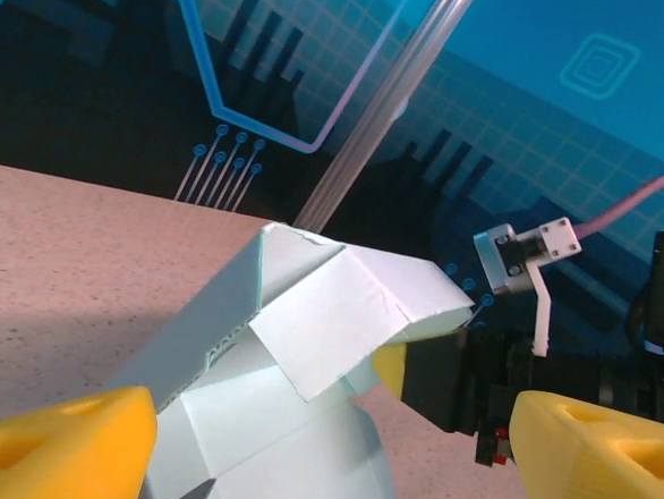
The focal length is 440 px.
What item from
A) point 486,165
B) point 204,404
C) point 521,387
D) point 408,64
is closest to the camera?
point 204,404

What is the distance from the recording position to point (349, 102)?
75.2 cm

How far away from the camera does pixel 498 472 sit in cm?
52.4

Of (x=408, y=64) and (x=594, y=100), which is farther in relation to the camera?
(x=408, y=64)

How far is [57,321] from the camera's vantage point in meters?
0.342

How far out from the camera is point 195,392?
19.9 centimetres

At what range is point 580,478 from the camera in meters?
0.070

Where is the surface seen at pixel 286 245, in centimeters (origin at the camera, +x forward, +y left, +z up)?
(13.3, 1.4, 0.1)

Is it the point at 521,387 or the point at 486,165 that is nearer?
the point at 521,387

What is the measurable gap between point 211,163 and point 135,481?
0.608 meters

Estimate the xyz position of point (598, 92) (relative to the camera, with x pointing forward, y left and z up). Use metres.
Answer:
(0.599, -0.362, 0.213)

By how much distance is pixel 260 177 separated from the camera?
0.729 m

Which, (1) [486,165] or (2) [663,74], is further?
(1) [486,165]

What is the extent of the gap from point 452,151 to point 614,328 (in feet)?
1.131

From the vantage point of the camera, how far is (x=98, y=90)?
491 mm

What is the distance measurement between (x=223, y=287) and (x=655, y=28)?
0.688 metres

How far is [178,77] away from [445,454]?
0.547m

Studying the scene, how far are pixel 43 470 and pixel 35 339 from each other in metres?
0.313

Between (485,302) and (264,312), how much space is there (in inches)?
22.61

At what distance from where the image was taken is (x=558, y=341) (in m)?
0.596

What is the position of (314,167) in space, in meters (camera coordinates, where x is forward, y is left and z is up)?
(0.797, 0.032, 0.148)

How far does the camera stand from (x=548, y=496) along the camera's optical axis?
0.260 feet

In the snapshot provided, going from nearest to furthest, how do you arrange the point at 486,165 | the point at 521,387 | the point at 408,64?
the point at 521,387 < the point at 486,165 < the point at 408,64
